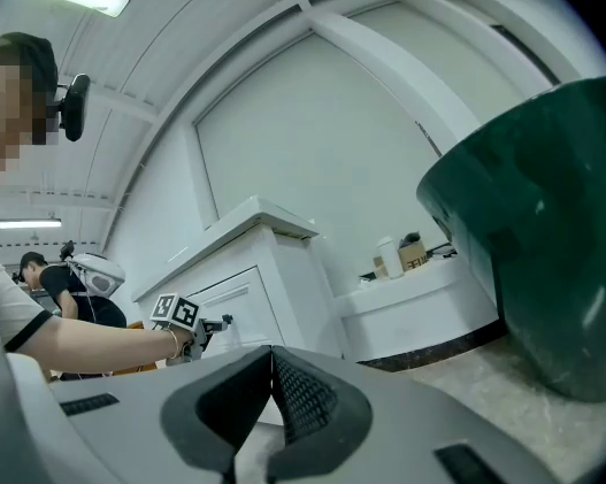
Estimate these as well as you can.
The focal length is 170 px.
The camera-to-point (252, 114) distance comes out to 125.6 cm.
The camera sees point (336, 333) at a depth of 69.2 cm.
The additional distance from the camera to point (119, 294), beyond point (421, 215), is 123.2 cm.
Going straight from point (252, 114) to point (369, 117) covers 92.0 cm.
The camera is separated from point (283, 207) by 111.8 cm.
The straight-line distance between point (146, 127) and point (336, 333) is 282.1 cm.
